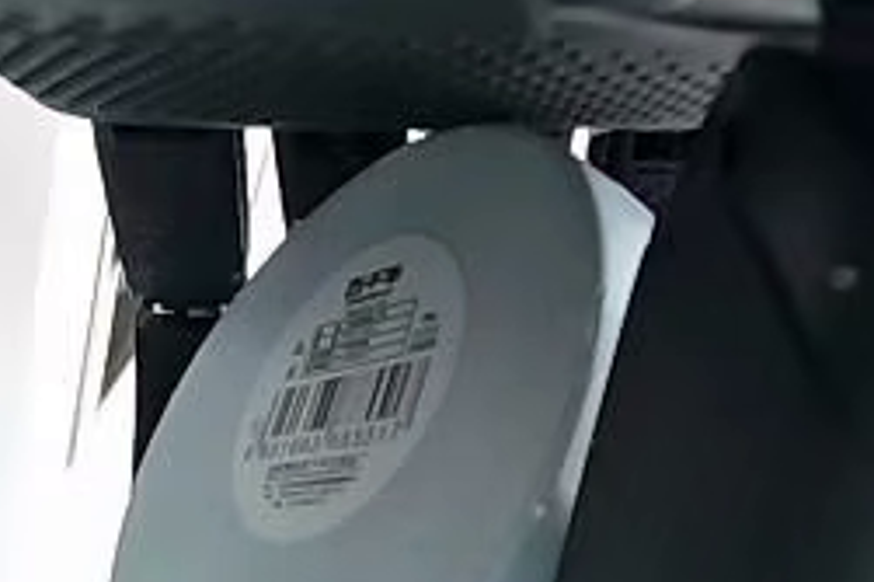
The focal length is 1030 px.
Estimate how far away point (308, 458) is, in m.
0.096
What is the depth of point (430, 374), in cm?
8.8
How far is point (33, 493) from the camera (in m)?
0.429
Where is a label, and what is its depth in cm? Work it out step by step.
Pixel: (349, 392)
Edge pixels: (275, 539), (425, 239)
Apparent size = sqrt((425 - 275)^2 + (539 - 239)^2) = 335 px
Physical size ≈ 3.1 cm
Distance from the camera = focal length * physical size / apparent size = 1030 * 3.1 / 335 = 9.5 cm
